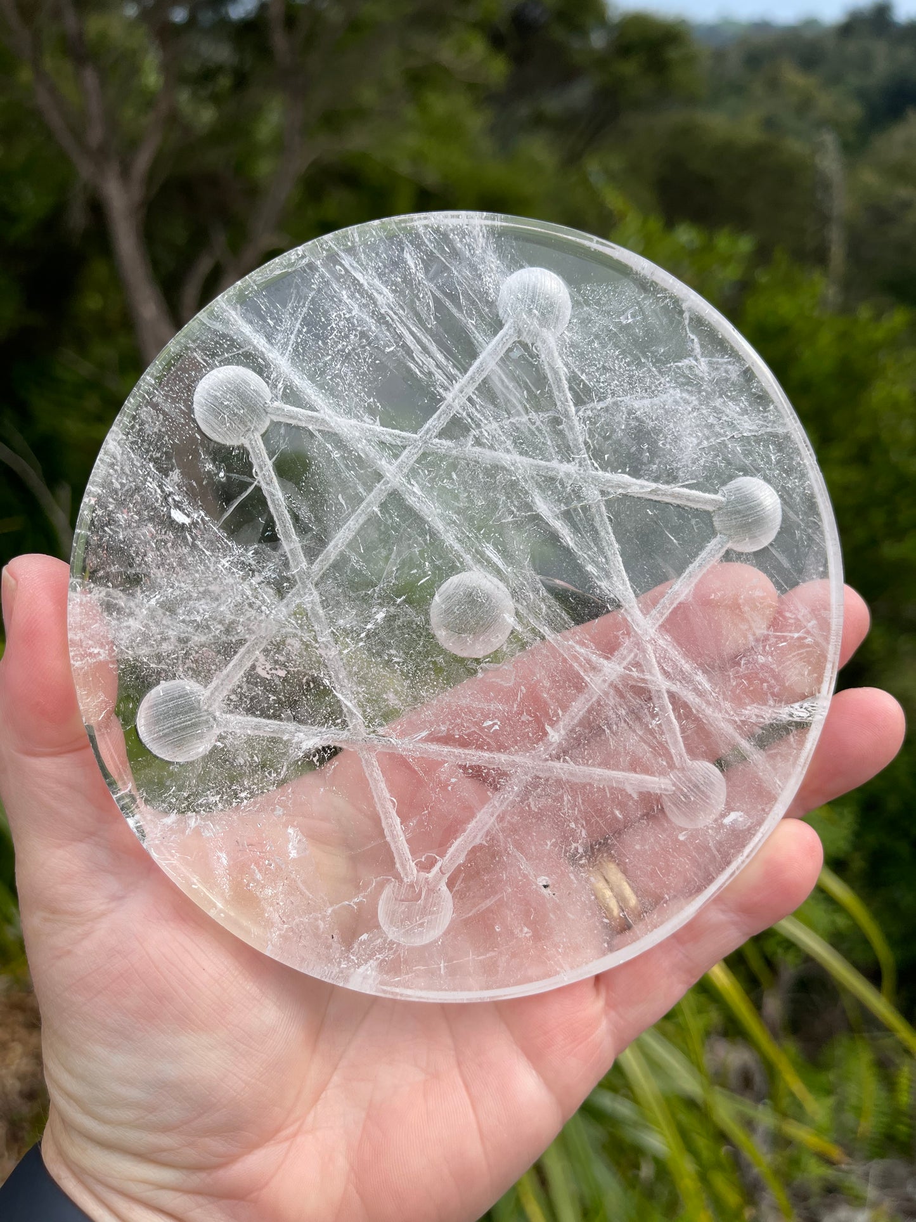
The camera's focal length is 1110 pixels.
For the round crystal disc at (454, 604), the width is 11.5 centimeters.
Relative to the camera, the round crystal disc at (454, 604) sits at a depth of 15.9 centimeters.
